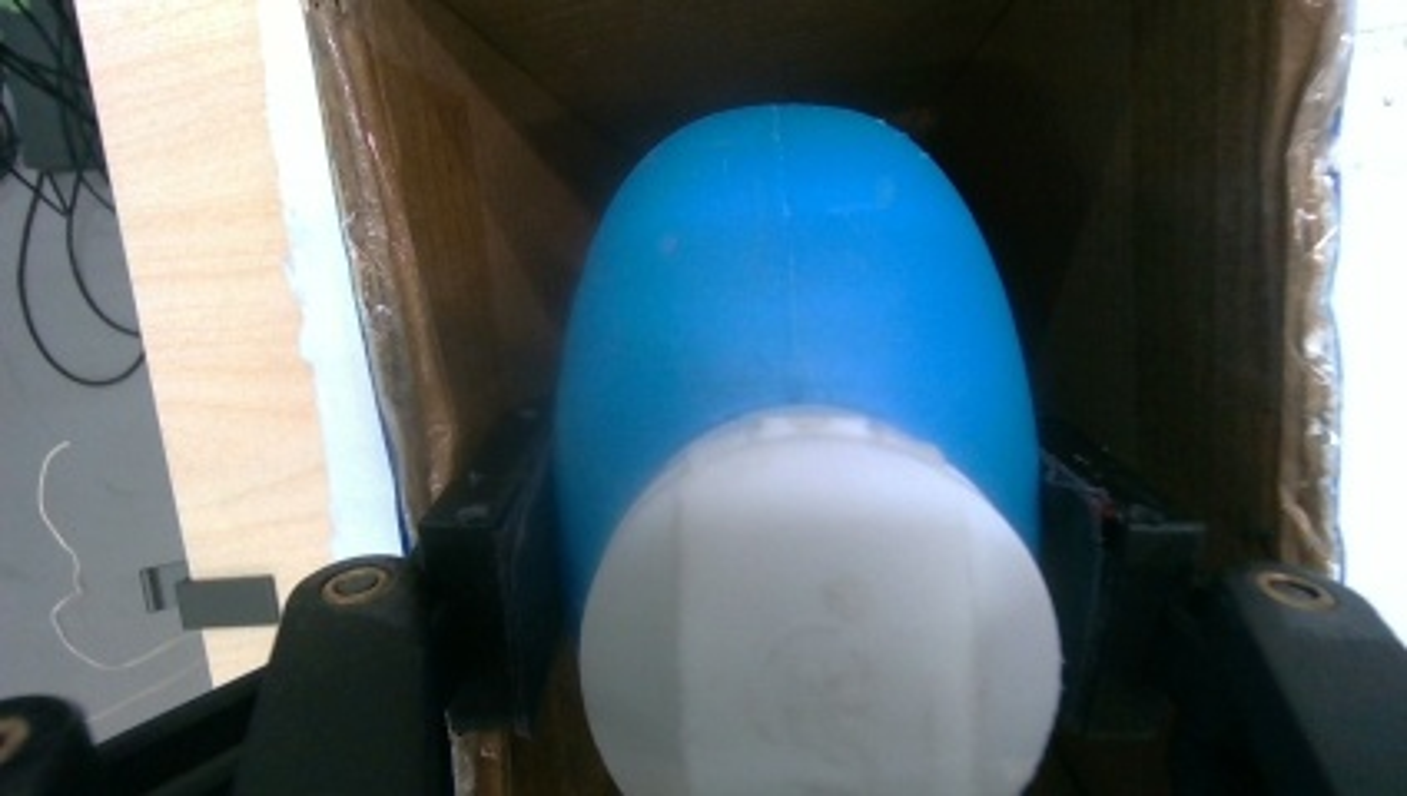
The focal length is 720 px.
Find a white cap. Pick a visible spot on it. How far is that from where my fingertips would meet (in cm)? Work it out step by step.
Where the fingertips would meet: at (765, 446), depth ≈ 11.4 cm
White cap: at (824, 645), depth ≈ 5.5 cm
Ahead = object depth - fingertip depth = 5.5 - 11.4 = -5.9 cm
Right of the fingertips ≈ 0.0 cm
Down from the fingertips ≈ 1.1 cm
Distance = √(ahead² + right² + down²) = √((-5.9)² + 0.0² + 1.1²) = 6.0 cm
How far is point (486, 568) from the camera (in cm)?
6.8
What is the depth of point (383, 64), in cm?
8.3
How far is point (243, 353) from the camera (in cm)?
28.5
